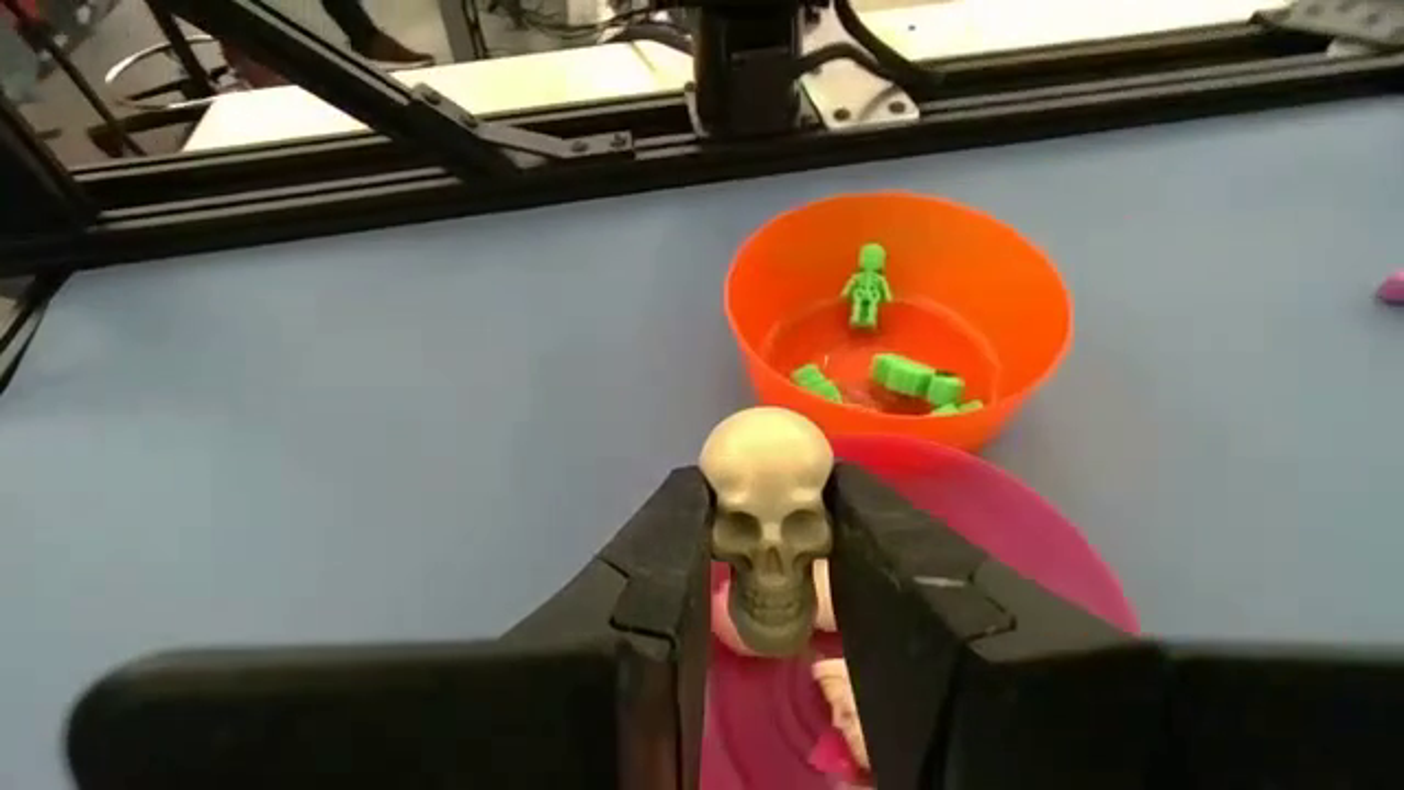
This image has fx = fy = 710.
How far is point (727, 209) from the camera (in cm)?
36.2
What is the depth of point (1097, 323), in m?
0.294
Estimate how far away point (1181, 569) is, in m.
0.222
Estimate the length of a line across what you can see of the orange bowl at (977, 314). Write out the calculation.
Physical size ≈ 11.8 cm
Edges: (726, 296), (1070, 336)
Size in the image = √((1070 − 726)² + (336 − 296)²) = 346 px
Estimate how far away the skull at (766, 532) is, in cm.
10.0
